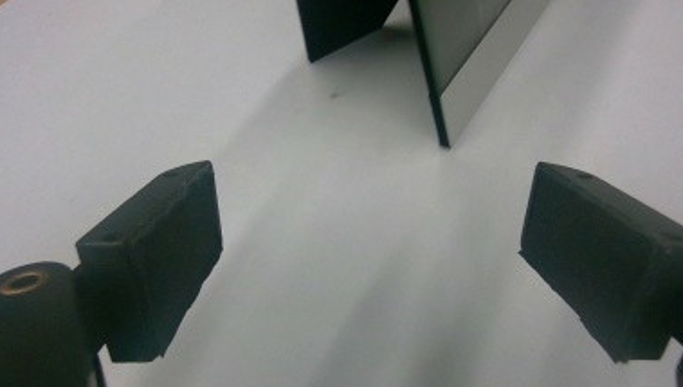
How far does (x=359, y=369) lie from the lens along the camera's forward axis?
0.128 metres

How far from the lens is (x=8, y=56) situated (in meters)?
0.269

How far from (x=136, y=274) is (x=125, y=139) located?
0.165 metres

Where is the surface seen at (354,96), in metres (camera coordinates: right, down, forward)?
(0.006, -0.049, 0.197)

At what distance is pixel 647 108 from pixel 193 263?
0.189 meters

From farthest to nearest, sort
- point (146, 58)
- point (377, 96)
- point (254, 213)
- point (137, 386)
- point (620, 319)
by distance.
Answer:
point (146, 58), point (377, 96), point (254, 213), point (137, 386), point (620, 319)

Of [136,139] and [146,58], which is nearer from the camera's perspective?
[136,139]

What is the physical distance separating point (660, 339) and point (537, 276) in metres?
0.074

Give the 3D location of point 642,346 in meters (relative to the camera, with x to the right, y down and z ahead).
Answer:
(0.051, 0.026, 0.064)

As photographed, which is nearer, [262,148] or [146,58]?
[262,148]

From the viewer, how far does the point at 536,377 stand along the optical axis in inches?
4.68

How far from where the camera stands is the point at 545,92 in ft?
0.585

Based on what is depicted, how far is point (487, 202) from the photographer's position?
0.154m

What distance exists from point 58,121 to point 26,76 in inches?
2.39

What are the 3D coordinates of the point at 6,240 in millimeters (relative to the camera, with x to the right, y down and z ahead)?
(-156, 22, 183)

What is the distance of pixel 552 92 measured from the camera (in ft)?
0.583

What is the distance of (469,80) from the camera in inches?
6.58

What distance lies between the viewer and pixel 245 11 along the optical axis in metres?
0.252

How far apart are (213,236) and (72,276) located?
3.0cm

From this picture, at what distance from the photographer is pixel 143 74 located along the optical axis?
23.4cm

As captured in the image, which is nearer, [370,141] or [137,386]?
[137,386]

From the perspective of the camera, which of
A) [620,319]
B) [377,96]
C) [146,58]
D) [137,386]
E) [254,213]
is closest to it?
[620,319]

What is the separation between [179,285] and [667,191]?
0.170m
